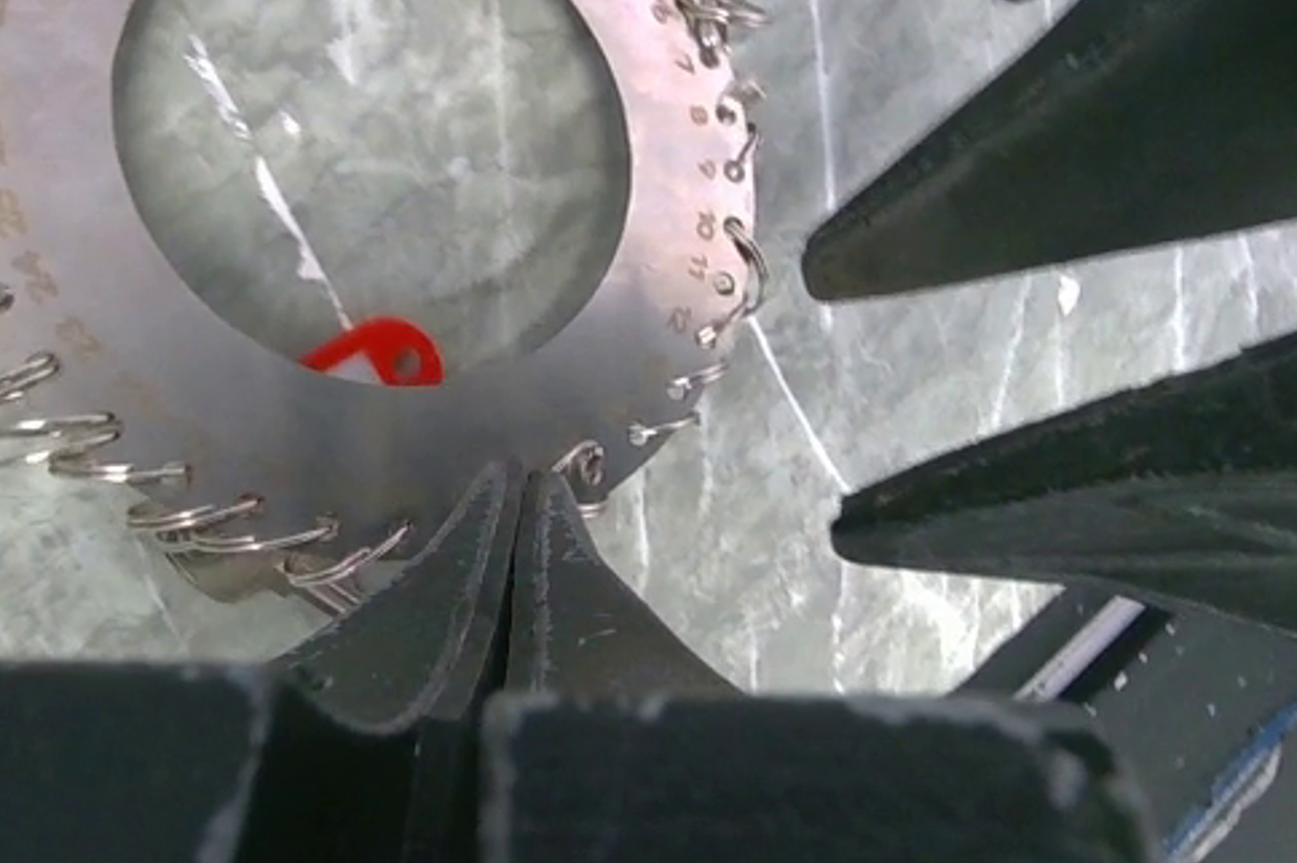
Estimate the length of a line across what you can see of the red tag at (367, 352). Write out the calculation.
Physical span ≈ 2.3 cm
Opposite edges: (312, 352), (438, 352)
Span in pixels = 438 - 312 = 126 px
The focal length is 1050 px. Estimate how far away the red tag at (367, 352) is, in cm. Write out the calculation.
Depth = focal length · physical span / span in pixels = 1050 · 2.3 / 126 = 19.2 cm
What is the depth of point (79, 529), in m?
0.17
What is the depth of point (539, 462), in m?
0.20
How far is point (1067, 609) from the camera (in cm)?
28.7
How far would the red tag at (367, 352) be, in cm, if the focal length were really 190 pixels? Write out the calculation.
Depth = focal length · physical span / span in pixels = 190 · 2.3 / 126 = 3.5 cm
